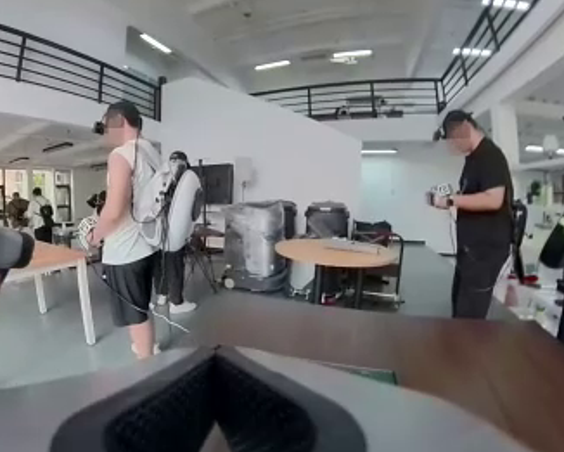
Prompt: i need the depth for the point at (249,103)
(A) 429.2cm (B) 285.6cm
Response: A

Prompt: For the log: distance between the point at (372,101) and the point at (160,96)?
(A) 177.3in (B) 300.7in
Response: A

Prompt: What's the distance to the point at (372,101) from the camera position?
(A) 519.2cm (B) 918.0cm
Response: A

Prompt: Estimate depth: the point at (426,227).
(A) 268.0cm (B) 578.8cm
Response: B

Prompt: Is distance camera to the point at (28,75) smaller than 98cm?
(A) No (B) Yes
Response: A

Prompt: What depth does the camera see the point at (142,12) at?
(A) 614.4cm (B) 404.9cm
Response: B

